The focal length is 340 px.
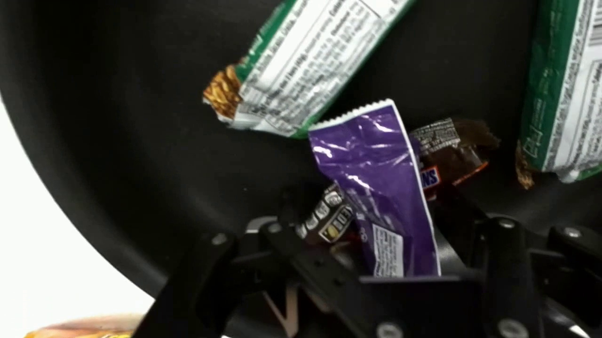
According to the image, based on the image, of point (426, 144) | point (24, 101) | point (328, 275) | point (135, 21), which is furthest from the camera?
point (426, 144)

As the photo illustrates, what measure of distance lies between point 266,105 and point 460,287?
9.2cm

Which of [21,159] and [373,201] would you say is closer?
[373,201]

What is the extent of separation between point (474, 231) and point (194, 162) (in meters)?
0.13

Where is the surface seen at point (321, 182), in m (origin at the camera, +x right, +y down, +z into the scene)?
(0.009, 0.010, 0.185)

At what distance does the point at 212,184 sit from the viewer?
0.18 meters

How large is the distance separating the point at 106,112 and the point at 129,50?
0.088 ft

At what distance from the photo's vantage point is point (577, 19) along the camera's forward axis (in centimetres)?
12.1

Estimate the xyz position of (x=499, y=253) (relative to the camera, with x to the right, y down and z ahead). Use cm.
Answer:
(5.4, 2.4, 9.5)

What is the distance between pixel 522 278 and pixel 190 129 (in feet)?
0.47

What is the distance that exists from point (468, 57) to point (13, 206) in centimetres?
26.0

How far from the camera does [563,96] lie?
138mm

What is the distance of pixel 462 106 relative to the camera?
16.5 centimetres

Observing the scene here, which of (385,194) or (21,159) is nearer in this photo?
(385,194)

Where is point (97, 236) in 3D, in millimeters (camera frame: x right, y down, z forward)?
(-85, 30, 141)

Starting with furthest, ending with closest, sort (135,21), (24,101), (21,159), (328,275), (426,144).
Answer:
(21,159), (426,144), (135,21), (24,101), (328,275)

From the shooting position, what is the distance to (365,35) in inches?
4.72

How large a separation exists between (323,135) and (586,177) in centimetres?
14.2

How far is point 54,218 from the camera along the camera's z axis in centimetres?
20.8

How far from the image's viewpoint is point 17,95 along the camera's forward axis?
0.11 metres

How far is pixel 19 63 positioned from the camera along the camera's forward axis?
0.10 m

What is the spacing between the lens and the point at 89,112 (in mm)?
132

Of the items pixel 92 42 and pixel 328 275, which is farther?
pixel 92 42
